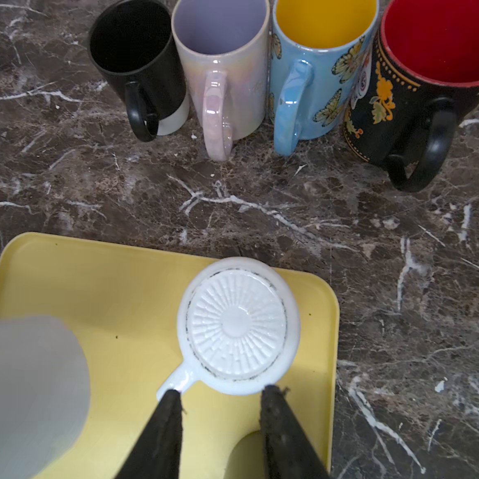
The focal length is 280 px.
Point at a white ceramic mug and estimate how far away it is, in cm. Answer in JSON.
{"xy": [239, 324], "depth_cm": 19.8}
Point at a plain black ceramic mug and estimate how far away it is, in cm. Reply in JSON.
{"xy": [133, 52], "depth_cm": 31.1}
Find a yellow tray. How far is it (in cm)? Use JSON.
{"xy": [113, 288], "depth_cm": 30.9}
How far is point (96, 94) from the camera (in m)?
0.385
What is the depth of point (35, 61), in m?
0.416
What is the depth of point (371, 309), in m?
0.272
